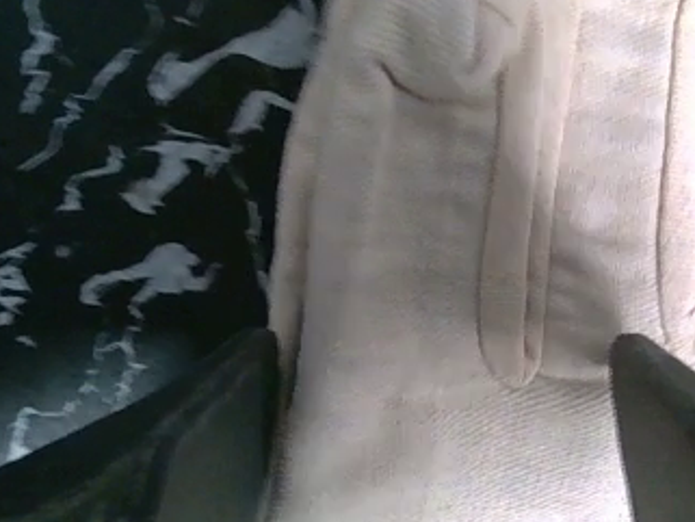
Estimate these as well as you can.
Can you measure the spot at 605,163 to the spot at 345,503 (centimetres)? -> 7.1
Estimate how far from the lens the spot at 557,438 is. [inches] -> 5.6
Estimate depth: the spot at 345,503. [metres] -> 0.137
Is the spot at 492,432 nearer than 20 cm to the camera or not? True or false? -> true
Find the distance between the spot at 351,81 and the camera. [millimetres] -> 131
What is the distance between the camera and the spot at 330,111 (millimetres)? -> 133
